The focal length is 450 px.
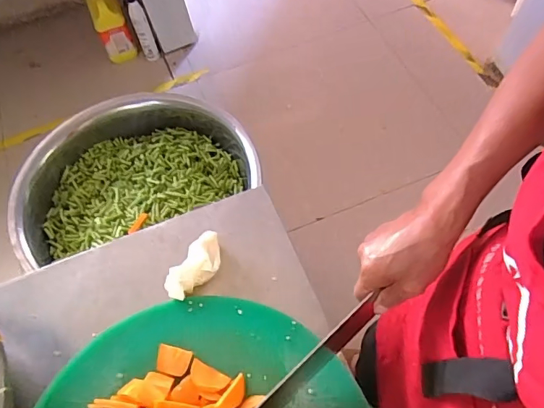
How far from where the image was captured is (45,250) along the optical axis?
104.6cm

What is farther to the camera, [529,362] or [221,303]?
[221,303]

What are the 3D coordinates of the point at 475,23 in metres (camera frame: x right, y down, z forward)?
(0.874, -0.774, 1.947)

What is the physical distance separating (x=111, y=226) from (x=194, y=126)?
395 millimetres

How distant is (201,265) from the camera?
61.8cm

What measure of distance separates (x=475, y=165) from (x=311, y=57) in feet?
6.39

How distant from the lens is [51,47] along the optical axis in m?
2.10

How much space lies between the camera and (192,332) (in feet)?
1.90

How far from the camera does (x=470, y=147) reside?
412 millimetres

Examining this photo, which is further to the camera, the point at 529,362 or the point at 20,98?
the point at 20,98

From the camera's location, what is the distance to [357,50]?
227.3 centimetres

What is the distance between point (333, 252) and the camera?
4.968ft

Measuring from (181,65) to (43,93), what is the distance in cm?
65.3

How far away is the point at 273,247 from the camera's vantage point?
26.06 inches

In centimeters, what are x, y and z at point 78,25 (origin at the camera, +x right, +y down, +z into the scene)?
(-89.5, -82.5, 210.0)

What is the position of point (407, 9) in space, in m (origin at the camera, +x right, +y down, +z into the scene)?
(0.656, -0.943, 2.195)

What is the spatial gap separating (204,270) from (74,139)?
0.78 meters

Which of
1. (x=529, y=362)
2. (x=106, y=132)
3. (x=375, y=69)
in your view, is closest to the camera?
(x=529, y=362)

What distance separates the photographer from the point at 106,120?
4.005 feet

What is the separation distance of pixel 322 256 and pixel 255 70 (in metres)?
1.07

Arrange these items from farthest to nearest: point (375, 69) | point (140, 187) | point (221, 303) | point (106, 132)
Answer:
point (375, 69)
point (106, 132)
point (140, 187)
point (221, 303)

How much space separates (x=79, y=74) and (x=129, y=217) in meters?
1.39

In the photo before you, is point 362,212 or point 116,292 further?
point 362,212
